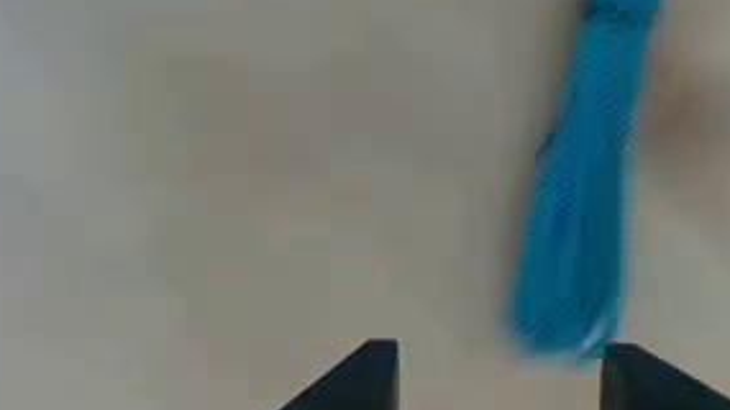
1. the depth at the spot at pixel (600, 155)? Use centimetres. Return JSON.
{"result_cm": 18.7}
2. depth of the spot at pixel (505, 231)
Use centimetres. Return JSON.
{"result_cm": 20.2}
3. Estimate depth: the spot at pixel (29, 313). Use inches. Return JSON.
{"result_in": 7.9}
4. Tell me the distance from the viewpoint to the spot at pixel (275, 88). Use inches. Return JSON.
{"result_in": 7.6}
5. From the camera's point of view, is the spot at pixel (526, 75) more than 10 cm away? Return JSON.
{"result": true}
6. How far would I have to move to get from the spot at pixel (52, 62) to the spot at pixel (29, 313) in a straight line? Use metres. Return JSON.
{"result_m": 0.060}
